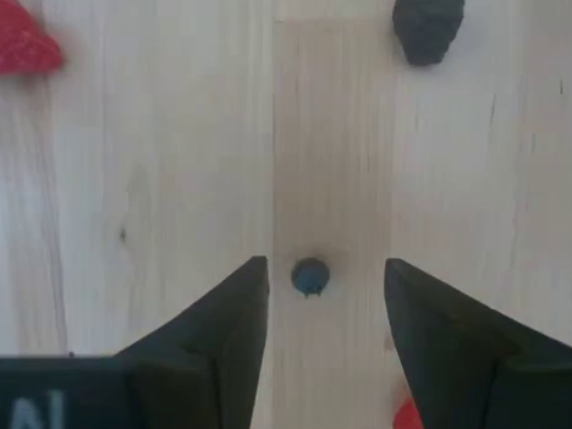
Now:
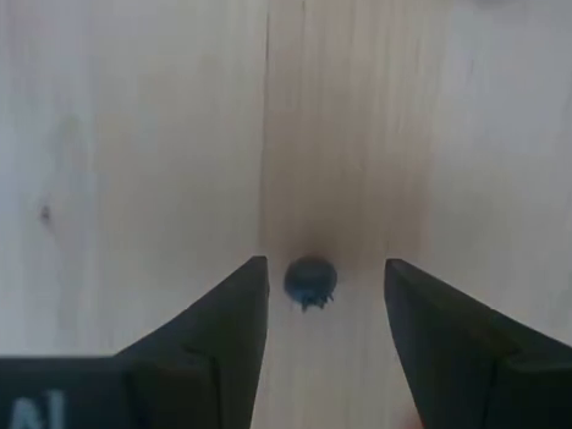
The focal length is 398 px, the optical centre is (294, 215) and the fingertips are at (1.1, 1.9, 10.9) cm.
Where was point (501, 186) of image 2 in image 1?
[448, 202]
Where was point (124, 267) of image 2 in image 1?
[176, 273]
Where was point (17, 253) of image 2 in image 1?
[102, 265]
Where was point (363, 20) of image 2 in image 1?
[339, 92]
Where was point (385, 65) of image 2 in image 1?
[356, 122]
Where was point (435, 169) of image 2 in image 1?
[398, 192]
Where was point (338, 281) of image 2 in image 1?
[331, 276]
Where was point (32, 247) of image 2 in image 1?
[112, 260]
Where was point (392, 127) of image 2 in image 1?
[364, 165]
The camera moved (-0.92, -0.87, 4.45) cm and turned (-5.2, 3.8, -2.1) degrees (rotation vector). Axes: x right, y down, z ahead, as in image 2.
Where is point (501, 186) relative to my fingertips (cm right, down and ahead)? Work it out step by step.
In image 1: (448, 202)
Lens distortion: small
With the camera's turn undone = (448, 202) rotated by (5.2, -3.8, 2.1) degrees = (420, 171)
Shift in x = 420 - 501 = -81 px
Pixels from centre = 420 - 294 = 126 px
Depth = (focal length * move right - pixels from centre * move ahead) / shift = (398 * (-0.92) - 126 * 4.45) / (-81) = (-366.16 - 560.7) / (-81) = -926.86 / (-81) = 11.4 cm
Right of the camera = (x - centre x) * depth / focal length = (501 - 294) * 11.4 / 398 = 5.9 cm
Down from the camera = (y - centre y) * depth / focal length = (186 - 215) * 11.4 / 398 = -0.8 cm
From the fingertips = (right, down, depth) - fingertips = (5.9, -0.8, 11.4) - (1.1, 1.9, 10.9) = (4.8, -2.7, 0.5) cm
Between the fingers? no
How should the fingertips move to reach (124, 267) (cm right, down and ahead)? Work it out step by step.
In image 1: (176, 273)
Lens distortion: small
With the camera's turn undone = (176, 273) rotated by (5.2, -3.8, 2.1) degrees = (146, 232)
Shift in y = 232 - 267 = -35 px
Pixels from centre = 232 - 215 = 17 px
Depth = (focal length * move down - pixels from centre * move ahead) / shift = (398 * (-0.87) - 17 * 4.45) / (-35) = (-346.26 - 75.65) / (-35) = -421.91 / (-35) = 12.1 cm
Right of the camera = (x - centre x) * depth / focal length = (124 - 294) * 12.1 / 398 = -5.2 cm
Down from the camera = (y - centre y) * depth / focal length = (267 - 215) * 12.1 / 398 = 1.6 cm
From the fingertips = (right, down, depth) - fingertips = (-5.2, 1.6, 12.1) - (1.1, 1.9, 10.9) = (-6.3, -0.3, 1.2) cm
Between the fingers? no
